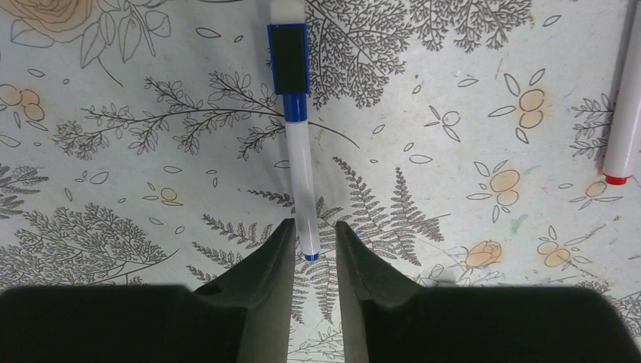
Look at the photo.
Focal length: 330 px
Q: To drag a selection box from the center of the red cap at x=613, y=181 to the center of the pen at x=288, y=26 in top-origin pixel coordinates, would the y displacement be positive or negative?
A: Negative
Q: To slide the red cap at x=613, y=181 away from the pen at x=288, y=26, which way do I push it, right or left, from the camera's view?
A: Right
Q: If the red cap at x=613, y=181 were moved to the other side of the pen at x=288, y=26, which way would it travel in the picture, right or left?
A: Left
